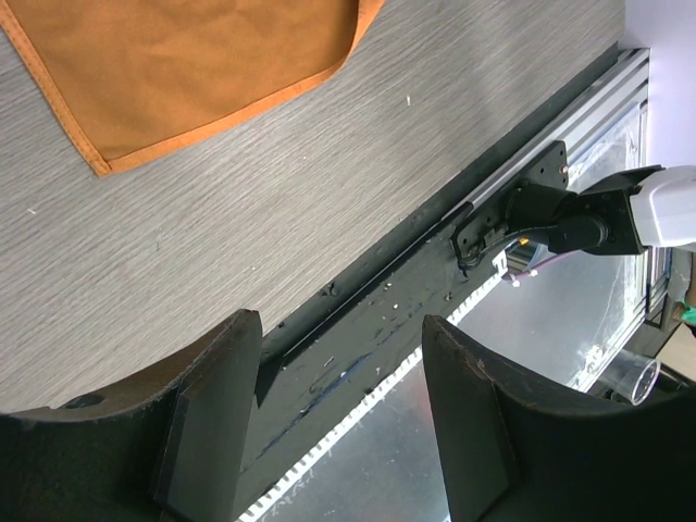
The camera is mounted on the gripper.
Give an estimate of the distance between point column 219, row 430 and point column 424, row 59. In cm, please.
~35.1 centimeters

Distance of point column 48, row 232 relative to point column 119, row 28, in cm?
~12.2 centimeters

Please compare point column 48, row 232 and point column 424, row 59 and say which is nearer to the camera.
point column 48, row 232

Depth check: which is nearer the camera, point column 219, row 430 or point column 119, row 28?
point column 219, row 430

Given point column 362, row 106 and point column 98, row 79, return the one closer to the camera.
point column 98, row 79

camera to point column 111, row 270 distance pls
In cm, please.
~27.2 centimeters

